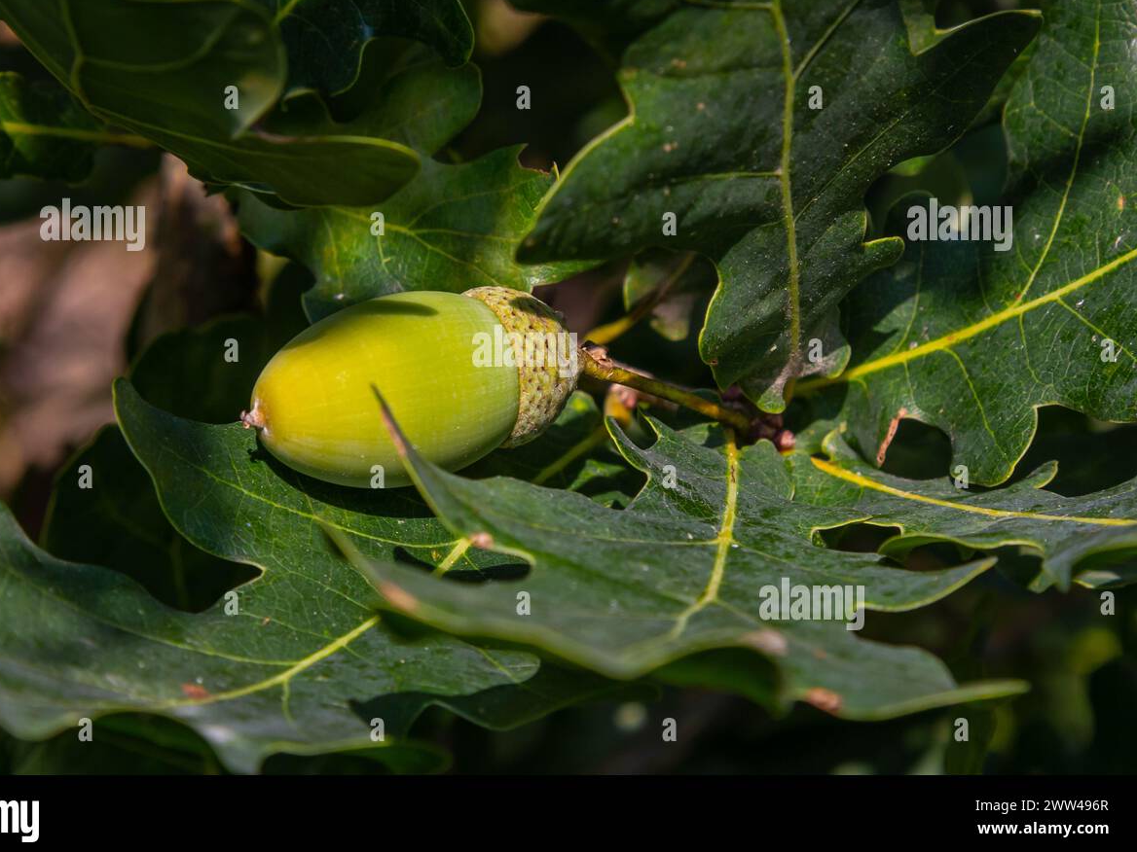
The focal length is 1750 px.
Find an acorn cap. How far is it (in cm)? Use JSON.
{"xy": [535, 357], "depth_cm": 15.4}
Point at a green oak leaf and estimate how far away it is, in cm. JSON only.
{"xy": [677, 577], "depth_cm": 13.6}
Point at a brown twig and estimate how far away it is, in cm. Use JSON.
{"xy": [656, 387], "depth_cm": 16.4}
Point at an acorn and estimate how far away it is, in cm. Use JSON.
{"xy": [420, 381], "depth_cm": 14.7}
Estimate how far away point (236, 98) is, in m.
0.132
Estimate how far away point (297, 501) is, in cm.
15.6
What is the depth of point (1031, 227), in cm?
16.9
